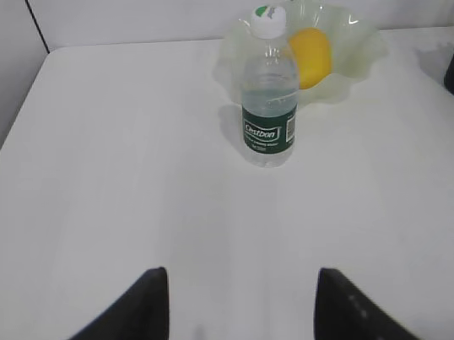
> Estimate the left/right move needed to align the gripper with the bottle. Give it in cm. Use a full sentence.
The sideways correction needed to align the end effector with the bottle is 3.3 cm right.
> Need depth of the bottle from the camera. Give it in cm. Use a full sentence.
Looking through the camera, the bottle is about 40.2 cm away.
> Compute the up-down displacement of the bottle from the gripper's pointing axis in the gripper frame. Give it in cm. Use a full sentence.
Looking through the wrist camera, the vertical separation between the gripper's forward line and the bottle is 1.6 cm up.
